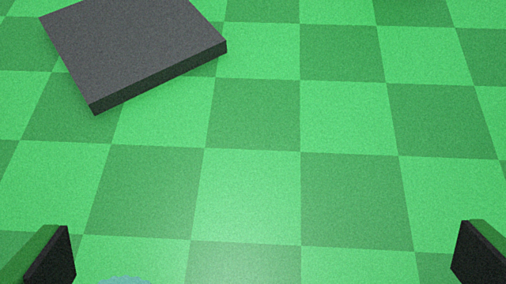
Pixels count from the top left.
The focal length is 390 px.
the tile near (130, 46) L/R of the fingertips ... left
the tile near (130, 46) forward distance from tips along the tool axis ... 13.9 cm
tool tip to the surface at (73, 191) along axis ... 7.5 cm
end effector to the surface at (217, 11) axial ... 17.6 cm
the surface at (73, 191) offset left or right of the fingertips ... left by 8.4 cm
